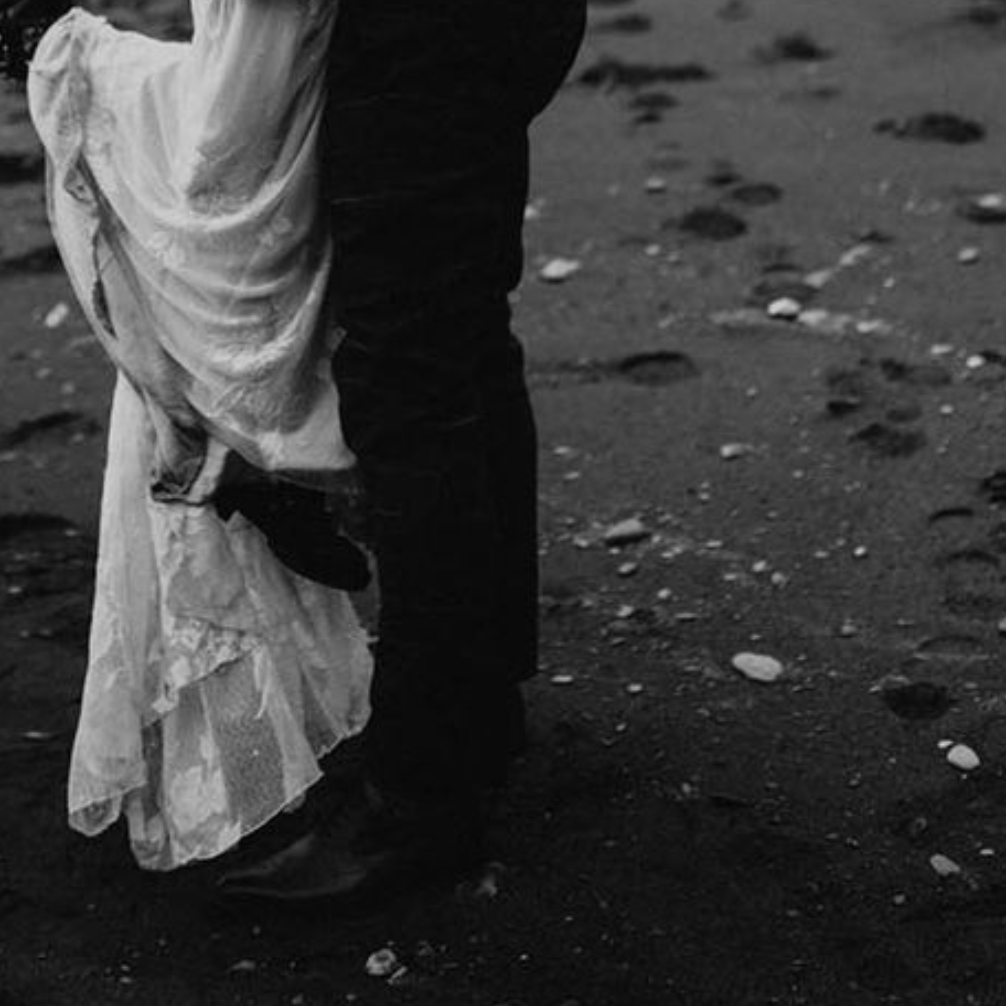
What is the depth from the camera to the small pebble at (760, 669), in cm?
295.7
